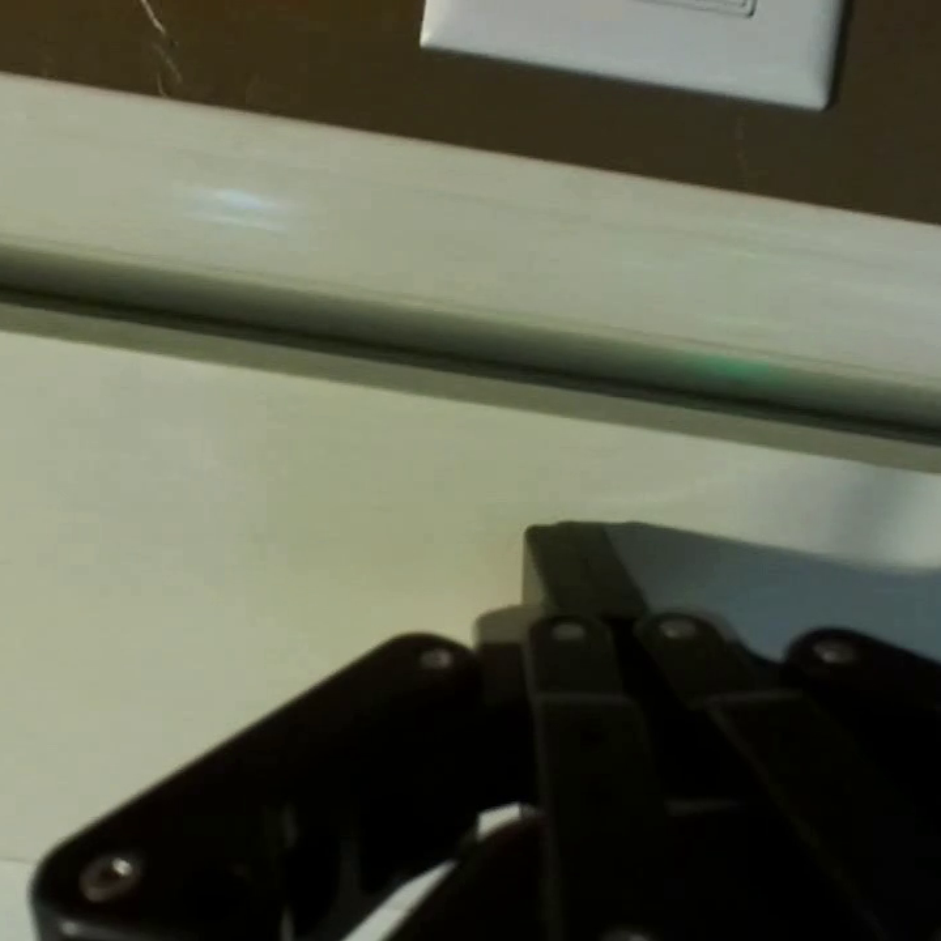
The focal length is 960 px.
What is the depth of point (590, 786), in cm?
9.0
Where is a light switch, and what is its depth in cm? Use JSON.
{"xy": [726, 47], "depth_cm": 28.7}
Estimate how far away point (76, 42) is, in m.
0.276
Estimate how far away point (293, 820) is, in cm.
9.5
